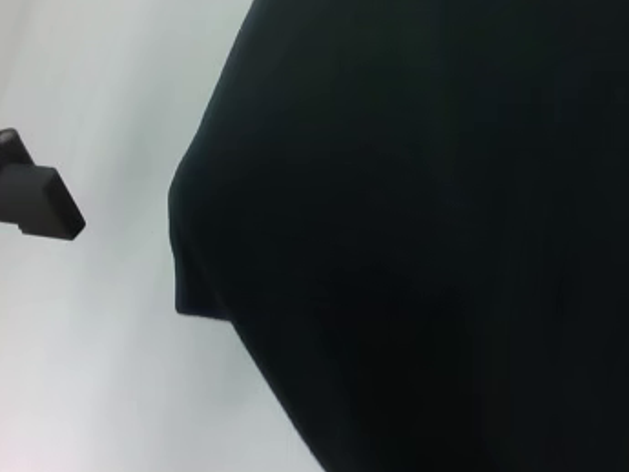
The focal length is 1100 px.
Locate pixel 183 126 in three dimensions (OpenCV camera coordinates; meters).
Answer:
(-0.053, -0.044, 0.446)

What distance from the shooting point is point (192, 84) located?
1.465ft

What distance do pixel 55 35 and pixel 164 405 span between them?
0.250 meters

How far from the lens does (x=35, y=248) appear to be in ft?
1.749

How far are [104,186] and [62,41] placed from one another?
0.385 feet

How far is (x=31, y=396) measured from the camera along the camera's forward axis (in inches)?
19.58

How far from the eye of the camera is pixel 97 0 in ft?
1.790

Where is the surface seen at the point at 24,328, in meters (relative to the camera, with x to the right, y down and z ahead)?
(-0.133, 0.042, 0.520)

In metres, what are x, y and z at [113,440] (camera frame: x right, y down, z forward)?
(-0.076, 0.078, 0.433)

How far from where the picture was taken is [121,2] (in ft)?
1.715

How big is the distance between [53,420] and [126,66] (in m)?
0.157

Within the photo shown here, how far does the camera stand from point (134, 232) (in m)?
0.458

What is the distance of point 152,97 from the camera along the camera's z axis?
473mm

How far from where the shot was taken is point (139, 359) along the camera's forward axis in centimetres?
43.1

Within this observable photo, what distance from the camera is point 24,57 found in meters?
0.609
